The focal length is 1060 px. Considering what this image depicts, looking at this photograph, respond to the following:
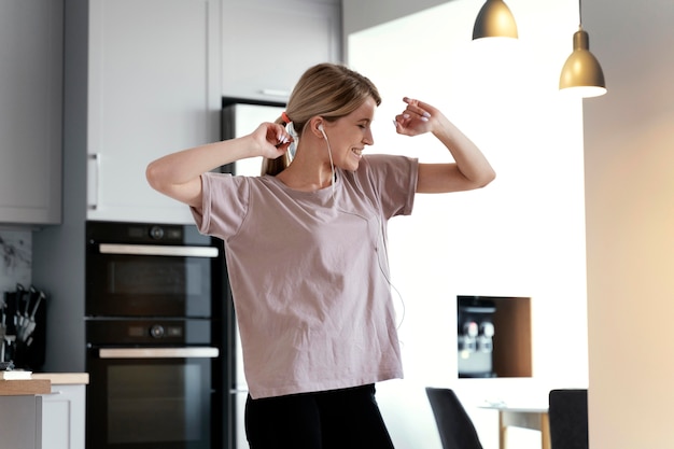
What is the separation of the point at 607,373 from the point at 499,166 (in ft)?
9.12

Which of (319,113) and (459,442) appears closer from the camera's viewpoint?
(319,113)

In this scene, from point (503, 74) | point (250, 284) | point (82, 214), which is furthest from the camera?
point (503, 74)

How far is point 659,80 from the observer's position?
7.54 ft

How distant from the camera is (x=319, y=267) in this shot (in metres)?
2.01

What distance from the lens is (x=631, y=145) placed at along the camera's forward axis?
2.37 meters

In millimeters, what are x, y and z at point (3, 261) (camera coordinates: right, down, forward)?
(-1403, 154, 4469)

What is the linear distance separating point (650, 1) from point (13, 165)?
2740 mm

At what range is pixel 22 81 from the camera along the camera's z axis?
167 inches

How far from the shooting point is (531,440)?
5336 millimetres

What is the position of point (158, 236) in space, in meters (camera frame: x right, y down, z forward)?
(-0.71, 0.05, 4.23)

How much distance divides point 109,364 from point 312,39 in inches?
64.8

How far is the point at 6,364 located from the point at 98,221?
1.42 metres

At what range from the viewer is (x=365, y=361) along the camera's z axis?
201cm

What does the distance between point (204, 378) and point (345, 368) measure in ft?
7.75

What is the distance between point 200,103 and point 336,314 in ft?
8.34

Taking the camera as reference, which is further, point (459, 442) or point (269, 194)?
point (459, 442)

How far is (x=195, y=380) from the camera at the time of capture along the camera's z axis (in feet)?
13.9

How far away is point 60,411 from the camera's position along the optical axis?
3.88 metres

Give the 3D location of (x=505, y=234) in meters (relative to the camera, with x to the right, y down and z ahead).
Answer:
(0.82, 0.05, 5.14)

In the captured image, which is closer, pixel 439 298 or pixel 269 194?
pixel 269 194

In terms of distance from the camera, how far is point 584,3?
253cm

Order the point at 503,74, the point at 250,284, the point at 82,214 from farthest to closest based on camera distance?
the point at 503,74, the point at 82,214, the point at 250,284
